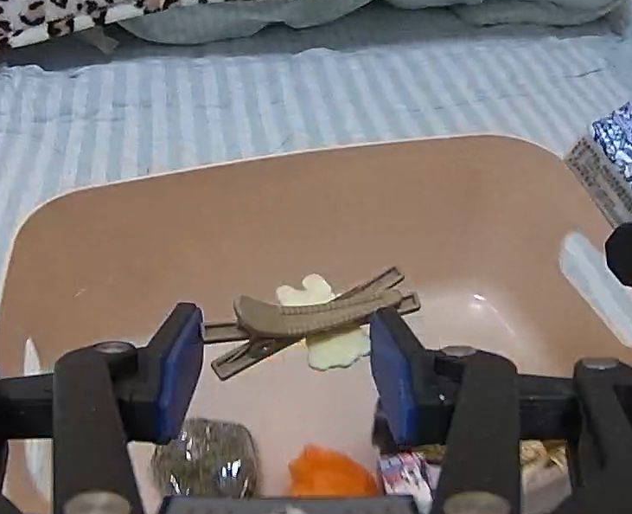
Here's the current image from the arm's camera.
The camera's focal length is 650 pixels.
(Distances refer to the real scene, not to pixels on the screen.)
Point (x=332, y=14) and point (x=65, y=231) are 48.1 centimetres apart.
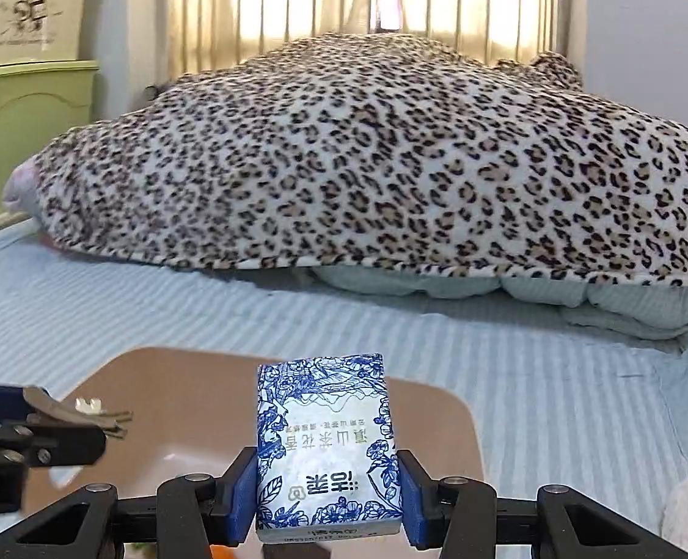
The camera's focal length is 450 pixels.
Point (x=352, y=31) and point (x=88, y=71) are 104.3 centimetres apart.
